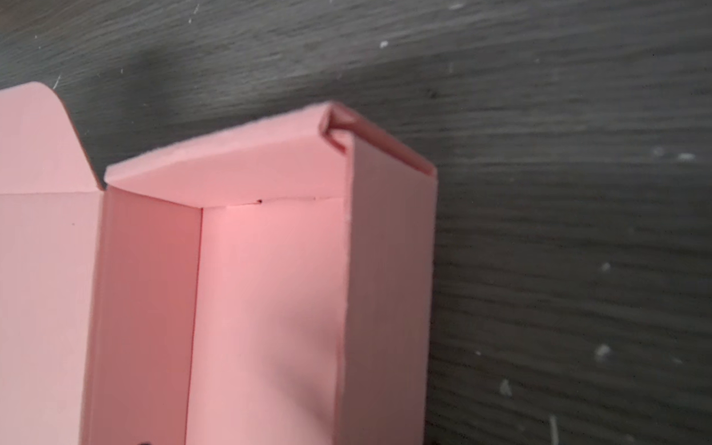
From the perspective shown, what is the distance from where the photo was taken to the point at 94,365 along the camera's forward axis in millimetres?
107

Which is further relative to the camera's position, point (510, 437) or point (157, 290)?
point (157, 290)

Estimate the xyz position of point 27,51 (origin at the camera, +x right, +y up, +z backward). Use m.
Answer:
(-0.245, 0.121, -0.255)

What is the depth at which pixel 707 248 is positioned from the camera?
9.0cm

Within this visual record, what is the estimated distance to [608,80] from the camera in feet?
0.329

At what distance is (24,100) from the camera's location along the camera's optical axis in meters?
0.127

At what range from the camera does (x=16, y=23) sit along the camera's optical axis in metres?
0.269

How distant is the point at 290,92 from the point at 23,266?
0.380ft

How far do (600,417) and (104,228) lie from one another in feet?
0.460

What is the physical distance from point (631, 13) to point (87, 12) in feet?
0.864

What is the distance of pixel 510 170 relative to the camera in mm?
107

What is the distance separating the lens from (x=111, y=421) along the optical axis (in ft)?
0.364

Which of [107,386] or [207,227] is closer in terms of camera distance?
[107,386]

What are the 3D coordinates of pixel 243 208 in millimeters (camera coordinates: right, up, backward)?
(-41, 4, -133)

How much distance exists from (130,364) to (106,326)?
0.050 ft

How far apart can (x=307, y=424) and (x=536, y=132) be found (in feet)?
0.319

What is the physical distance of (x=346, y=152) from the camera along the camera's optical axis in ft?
0.266

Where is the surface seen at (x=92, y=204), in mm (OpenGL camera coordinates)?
(-85, 6, -112)

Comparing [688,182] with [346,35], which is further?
[346,35]

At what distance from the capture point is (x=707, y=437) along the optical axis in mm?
86

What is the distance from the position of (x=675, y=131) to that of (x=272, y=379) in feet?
0.380
